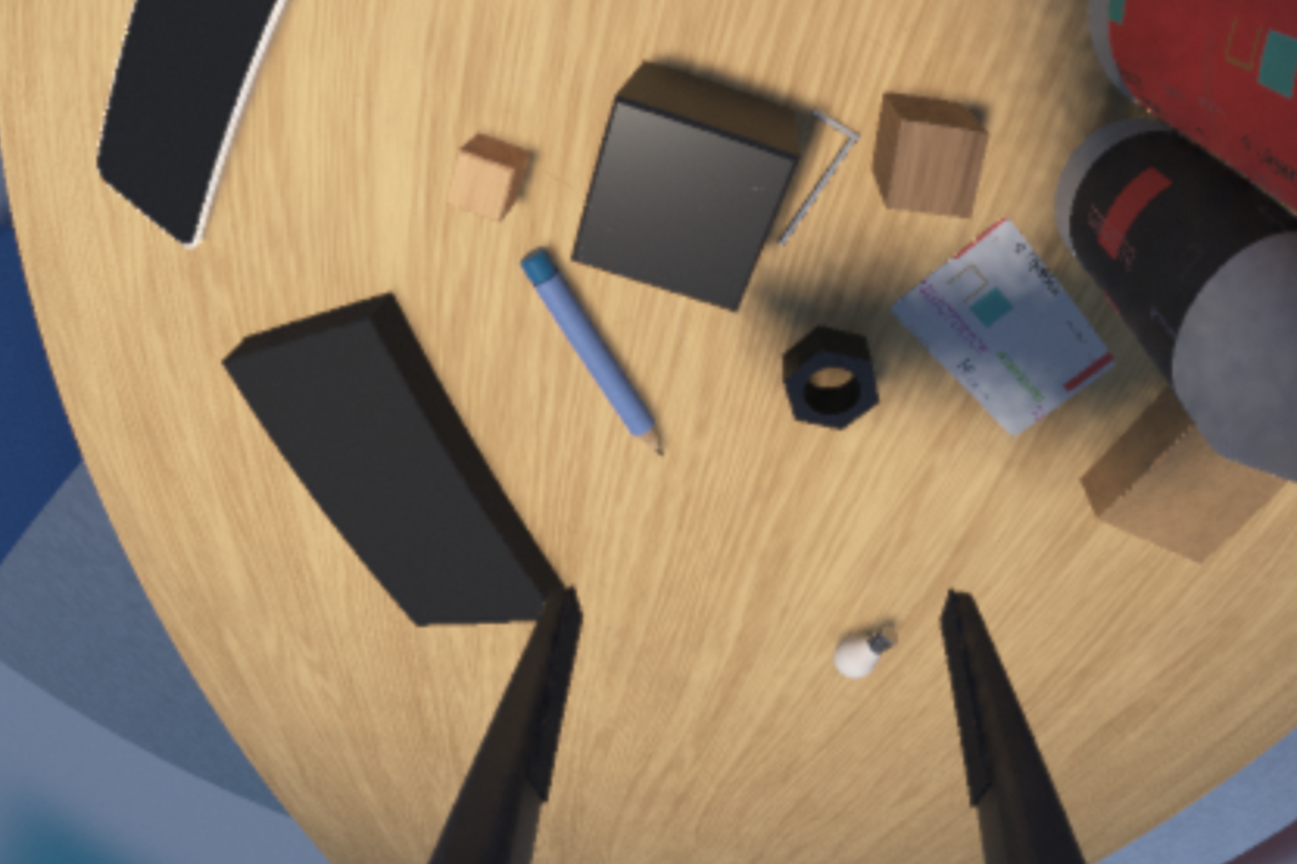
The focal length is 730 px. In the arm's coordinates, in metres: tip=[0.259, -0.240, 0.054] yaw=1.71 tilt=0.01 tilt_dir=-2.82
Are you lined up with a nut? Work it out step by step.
Nut: pixel (830, 397)
Spot straight below the gripper: (765, 261)
Gap right in the image: about 0.026 m
Gap up in the image: about -0.054 m
Image right, in the arm's axes = (cos(yaw), sin(yaw)) = (cos(1.71), sin(1.71)) = (-0.139, 0.990)
Image up, in the arm's axes = (-sin(yaw), cos(yaw)) = (-0.990, -0.139)
Move = gap right * image right + gap up * image up = 0.026 * (-0.139, 0.990) + (-0.054) * (-0.990, -0.139) = (0.050, 0.033) m
Target = tip + move = (0.259, -0.240) + (0.050, 0.033) = (0.309, -0.207) m
Distance to move = sqrt(0.050^2 + 0.033^2) = 0.060 m
Lined up (within 0.02 m)? 0.060 >= 0.02, so no
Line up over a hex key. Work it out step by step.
Hex key: pixel (830, 169)
Spot straight below the gripper: (765, 261)
Gap right in the image: about 0.021 m
Gap up in the image: about 0.034 m
Image right, in the arm's axes = (cos(yaw), sin(yaw)) = (cos(1.71), sin(1.71)) = (-0.139, 0.990)
Image up, in the arm's axes = (-sin(yaw), cos(yaw)) = (-0.990, -0.139)
Move = gap right * image right + gap up * image up = 0.021 * (-0.139, 0.990) + 0.034 * (-0.990, -0.139) = (-0.037, 0.016) m
Target = tip + move = (0.259, -0.240) + (-0.037, 0.016) = (0.222, -0.224) m
Distance to move = sqrt((-0.037)^2 + 0.016^2) = 0.040 m
Already lined up (within 0.02 m)? 0.040 >= 0.02, so no
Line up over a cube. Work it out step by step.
Cube: pixel (687, 185)
Spot straight below the gripper: (765, 261)
Gap right in the image: about -0.020 m
Gap up in the image: about 0.046 m
Image right, in the arm's axes = (cos(yaw), sin(yaw)) = (cos(1.71), sin(1.71)) = (-0.139, 0.990)
Image up, in the arm's axes = (-sin(yaw), cos(yaw)) = (-0.990, -0.139)
Move = gap right * image right + gap up * image up = -0.020 * (-0.139, 0.990) + 0.046 * (-0.990, -0.139) = (-0.043, -0.026) m
Target = tip + move = (0.259, -0.240) + (-0.043, -0.026) = (0.216, -0.266) m
Distance to move = sqrt((-0.043)^2 + (-0.026)^2) = 0.050 m
Already lined up (within 0.02 m)? 0.050 >= 0.02, so no
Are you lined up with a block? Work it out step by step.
Block: pixel (927, 154)
Spot straight below the gripper: (765, 261)
Gap right in the image: about 0.044 m
Gap up in the image: about 0.050 m
Image right, in the arm's axes = (cos(yaw), sin(yaw)) = (cos(1.71), sin(1.71)) = (-0.139, 0.990)
Image up, in the arm's axes = (-sin(yaw), cos(yaw)) = (-0.990, -0.139)
Move = gap right * image right + gap up * image up = 0.044 * (-0.139, 0.990) + 0.050 * (-0.990, -0.139) = (-0.056, 0.037) m
Target = tip + move = (0.259, -0.240) + (-0.056, 0.037) = (0.203, -0.203) m
Distance to move = sqrt((-0.056)^2 + 0.037^2) = 0.067 m
Lined up (within 0.02 m)? 0.067 >= 0.02, so no
